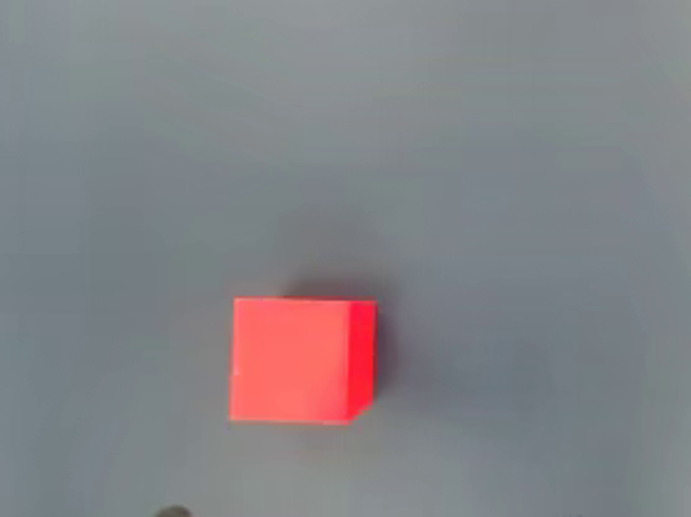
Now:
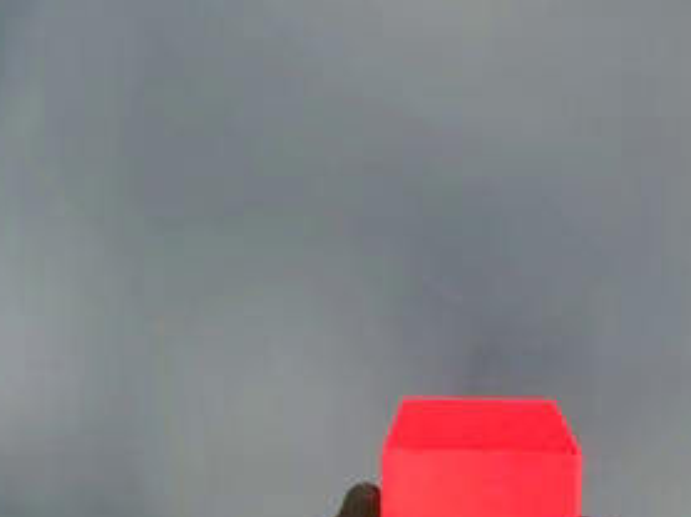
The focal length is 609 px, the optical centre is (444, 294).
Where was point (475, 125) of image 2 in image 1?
[288, 76]
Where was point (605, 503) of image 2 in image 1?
[527, 383]
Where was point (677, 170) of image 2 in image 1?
[482, 51]
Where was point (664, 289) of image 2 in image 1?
[510, 163]
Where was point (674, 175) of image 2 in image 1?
[481, 56]
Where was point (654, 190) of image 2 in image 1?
[468, 76]
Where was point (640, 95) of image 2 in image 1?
out of view
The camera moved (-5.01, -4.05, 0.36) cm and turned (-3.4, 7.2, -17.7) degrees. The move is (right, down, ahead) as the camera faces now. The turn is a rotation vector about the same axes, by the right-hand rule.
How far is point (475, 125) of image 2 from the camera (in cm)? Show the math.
In image 1: (288, 76)
Lens distortion: small
Corrected for the turn = (288, 76) rotated by (3.4, -7.2, 17.7) degrees = (285, -26)
Shift in x = 285 - 475 = -190 px
Pixels from centre = 285 - 444 = -159 px
Depth = (focal length · move right - pixels from centre · move ahead) / shift = (609 · (-5.01) - (-159) · 0.36) / (-190) = (-3051.09 - (-57.24)) / (-190) = -2993.85 / (-190) = 15.8 cm
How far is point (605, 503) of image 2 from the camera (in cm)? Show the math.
In image 1: (527, 383)
Lens distortion: small
Corrected for the turn = (527, 383) rotated by (3.4, -7.2, 17.7) degrees = (426, 355)
Shift in x = 426 - 605 = -179 px
Pixels from centre = 426 - 444 = -18 px
Depth = (focal length · move right - pixels from centre · move ahead) / shift = (609 · (-5.01) - (-18) · 0.36) / (-179) = (-3051.09 - (-6.48)) / (-179) = -3044.61 / (-179) = 17.0 cm
